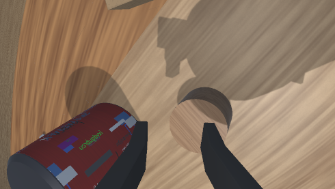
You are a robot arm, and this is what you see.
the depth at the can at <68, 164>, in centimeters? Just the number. 14.9
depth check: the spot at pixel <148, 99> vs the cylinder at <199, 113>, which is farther spot at pixel <148, 99>
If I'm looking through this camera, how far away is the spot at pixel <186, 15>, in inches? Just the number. 7.2
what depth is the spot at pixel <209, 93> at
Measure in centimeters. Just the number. 18.3
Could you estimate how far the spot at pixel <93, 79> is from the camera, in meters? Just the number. 0.235
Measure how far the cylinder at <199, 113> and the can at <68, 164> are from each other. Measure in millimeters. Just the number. 95
